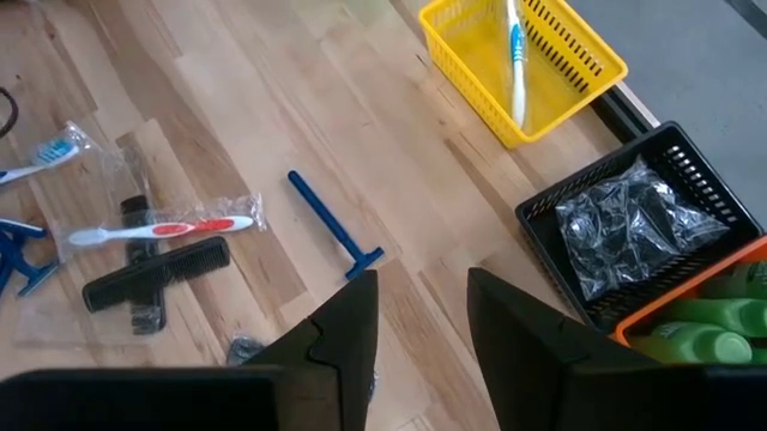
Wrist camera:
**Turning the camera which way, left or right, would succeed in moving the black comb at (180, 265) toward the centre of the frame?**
left

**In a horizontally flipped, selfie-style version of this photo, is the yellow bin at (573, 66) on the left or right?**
left

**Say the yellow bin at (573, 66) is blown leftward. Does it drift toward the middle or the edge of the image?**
the middle

